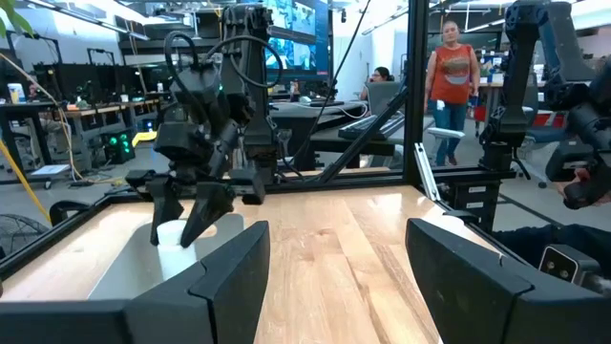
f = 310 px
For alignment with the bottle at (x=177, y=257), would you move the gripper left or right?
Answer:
Left
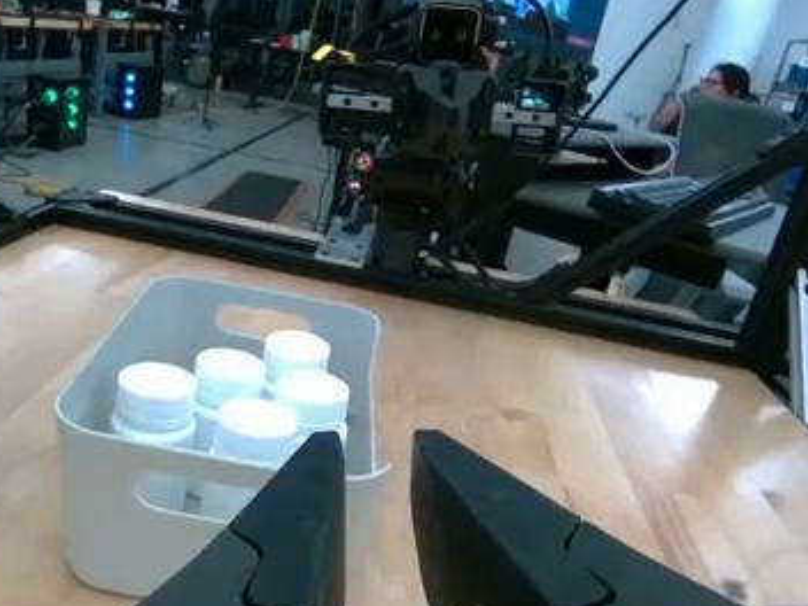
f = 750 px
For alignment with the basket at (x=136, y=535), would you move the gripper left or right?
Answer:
Left
